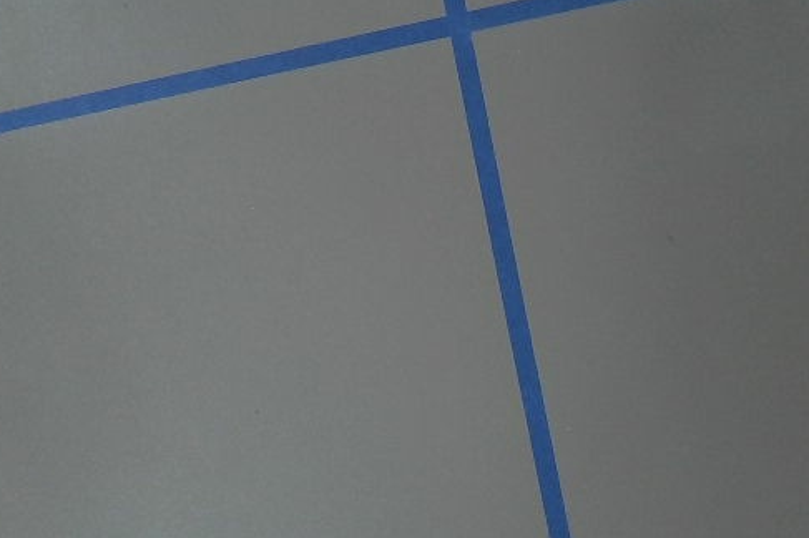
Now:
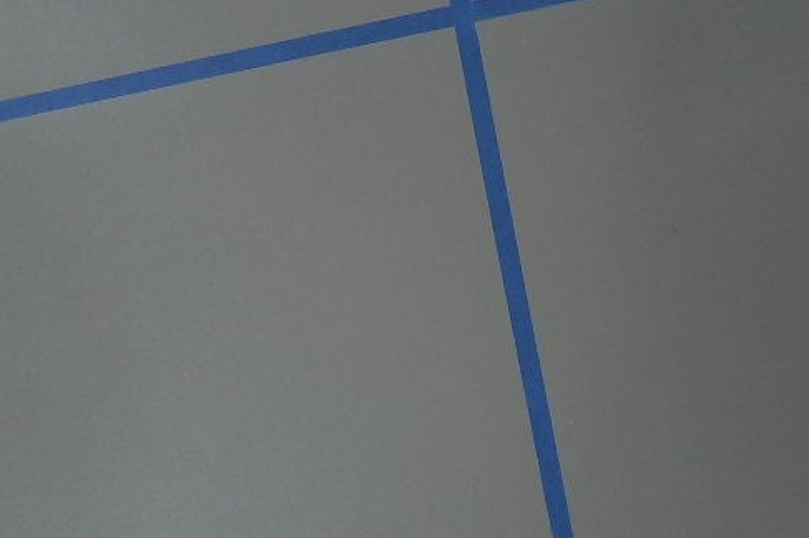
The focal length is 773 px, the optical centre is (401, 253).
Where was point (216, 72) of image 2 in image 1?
[215, 83]
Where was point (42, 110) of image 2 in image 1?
[42, 121]
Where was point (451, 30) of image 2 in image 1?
[447, 41]
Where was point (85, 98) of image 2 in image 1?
[85, 109]
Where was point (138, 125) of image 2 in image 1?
[138, 135]
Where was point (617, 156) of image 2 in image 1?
[612, 164]
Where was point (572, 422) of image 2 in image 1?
[569, 428]
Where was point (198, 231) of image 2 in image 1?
[198, 240]
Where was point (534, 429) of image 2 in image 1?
[531, 435]
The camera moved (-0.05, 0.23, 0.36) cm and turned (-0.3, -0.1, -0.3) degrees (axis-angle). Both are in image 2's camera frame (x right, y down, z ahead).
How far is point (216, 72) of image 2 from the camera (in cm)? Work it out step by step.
Match in image 1: (215, 83)
Lens distortion: small
Without the rotation = (215, 83) rotated by (0.3, 0.1, 0.3) degrees = (217, 78)
Shift in y = 78 - 72 = 6 px, too small to triangulate
Estimated depth ≈ 37.7 cm
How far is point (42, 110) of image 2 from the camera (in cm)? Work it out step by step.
Match in image 1: (42, 121)
Lens distortion: small
Without the rotation = (42, 121) rotated by (0.3, 0.1, 0.3) degrees = (44, 115)
Shift in y = 115 - 110 = 5 px, too small to triangulate
Estimated depth ≈ 38.3 cm
